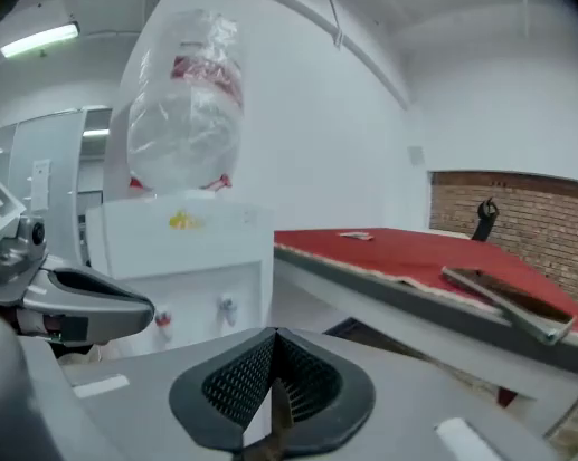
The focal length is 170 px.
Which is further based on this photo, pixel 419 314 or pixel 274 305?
pixel 274 305

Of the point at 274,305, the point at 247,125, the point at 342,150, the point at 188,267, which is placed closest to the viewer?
the point at 188,267

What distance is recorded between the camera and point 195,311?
25.7 centimetres

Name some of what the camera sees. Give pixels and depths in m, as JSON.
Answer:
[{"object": "dispenser", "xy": [199, 253], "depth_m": 0.229}]

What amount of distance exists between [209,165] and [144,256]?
19.8 cm

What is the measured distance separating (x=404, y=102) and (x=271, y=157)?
1879mm

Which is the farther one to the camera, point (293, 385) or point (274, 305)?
point (274, 305)

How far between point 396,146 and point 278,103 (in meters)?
1.26

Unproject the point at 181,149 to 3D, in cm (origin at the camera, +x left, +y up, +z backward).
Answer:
(18.6, 14.7, -25.1)

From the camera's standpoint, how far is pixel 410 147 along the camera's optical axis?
1.52 m

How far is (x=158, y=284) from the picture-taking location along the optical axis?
0.697 feet

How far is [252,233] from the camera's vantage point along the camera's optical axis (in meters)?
0.28

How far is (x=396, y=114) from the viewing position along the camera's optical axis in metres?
1.34

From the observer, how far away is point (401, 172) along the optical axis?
1.43 meters

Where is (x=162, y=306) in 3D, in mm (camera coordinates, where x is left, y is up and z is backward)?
(206, -123, -219)

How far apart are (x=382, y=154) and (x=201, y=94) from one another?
132.4 centimetres

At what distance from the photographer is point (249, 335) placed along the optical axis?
0.299ft

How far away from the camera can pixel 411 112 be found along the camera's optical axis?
1487 millimetres
